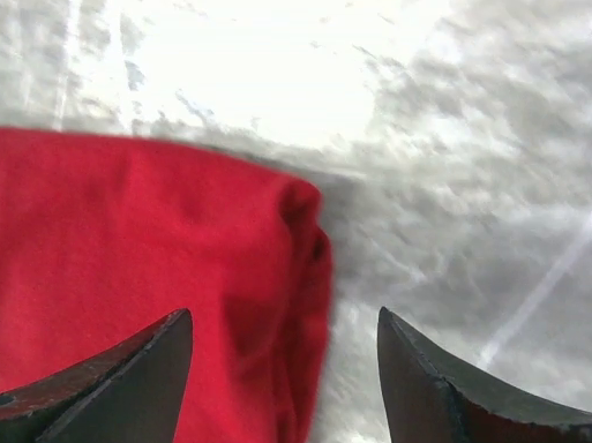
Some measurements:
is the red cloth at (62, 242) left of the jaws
Yes.

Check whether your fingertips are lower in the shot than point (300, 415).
No.

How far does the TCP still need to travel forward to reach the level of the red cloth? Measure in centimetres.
Roughly 4.6 cm.

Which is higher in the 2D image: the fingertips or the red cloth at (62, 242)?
The red cloth at (62, 242).

